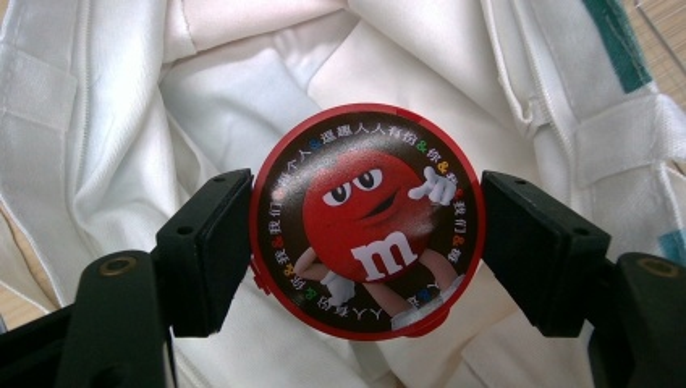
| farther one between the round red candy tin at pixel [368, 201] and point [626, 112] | point [626, 112] |
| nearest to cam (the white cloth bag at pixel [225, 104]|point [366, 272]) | point [366, 272] |
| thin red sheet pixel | not in view |
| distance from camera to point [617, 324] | 65 millimeters |
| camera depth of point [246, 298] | 148 millimeters |
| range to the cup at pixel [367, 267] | no cup in view |
